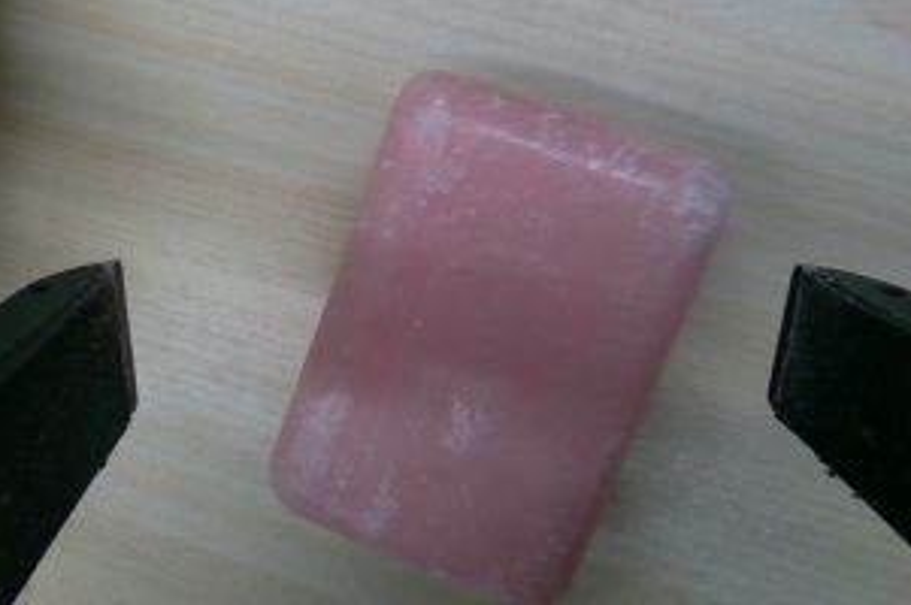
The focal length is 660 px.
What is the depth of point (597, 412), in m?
0.095
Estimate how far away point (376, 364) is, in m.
0.101
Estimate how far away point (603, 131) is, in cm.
9.5
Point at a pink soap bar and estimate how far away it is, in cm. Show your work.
Location: (534, 237)
Edge pixels: (414, 559), (576, 116)
Size in pixels = √((576 − 414)² + (559 − 116)²) = 472 px
True size ≈ 7.2 cm
Distance = focal length × true size ÷ size in pixels = 660 × 7.2 ÷ 472 = 10.1 cm
